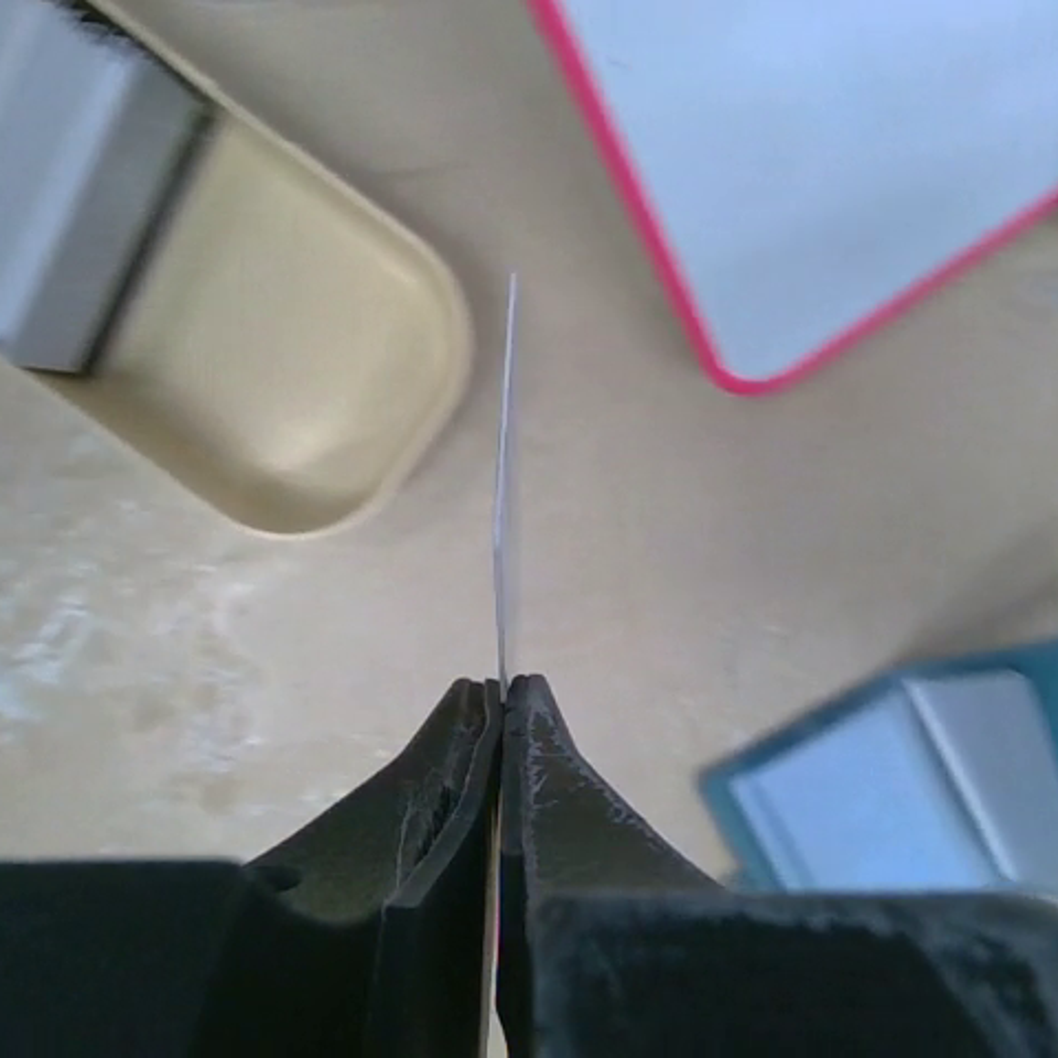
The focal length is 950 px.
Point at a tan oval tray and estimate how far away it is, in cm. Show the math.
Pixel: (276, 380)
Edge pixels: (110, 431), (311, 159)
Size in pixels = sqrt((311 - 110)**2 + (431 - 159)**2) = 338 px
Actual size ~ 10.9 cm
Depth = focal length * actual size / size in pixels = 950 * 10.9 / 338 = 30.6 cm
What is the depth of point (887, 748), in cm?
33.9
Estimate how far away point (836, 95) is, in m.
0.260
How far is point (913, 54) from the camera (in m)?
0.256
